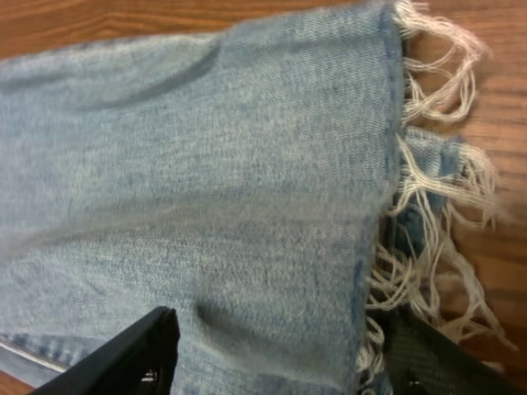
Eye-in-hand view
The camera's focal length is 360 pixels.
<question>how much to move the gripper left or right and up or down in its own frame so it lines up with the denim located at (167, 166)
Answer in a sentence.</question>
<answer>Move 4.7 centimetres to the left and 2.2 centimetres up.</answer>
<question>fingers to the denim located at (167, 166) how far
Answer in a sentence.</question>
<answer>I'd put it at 8.3 centimetres.</answer>
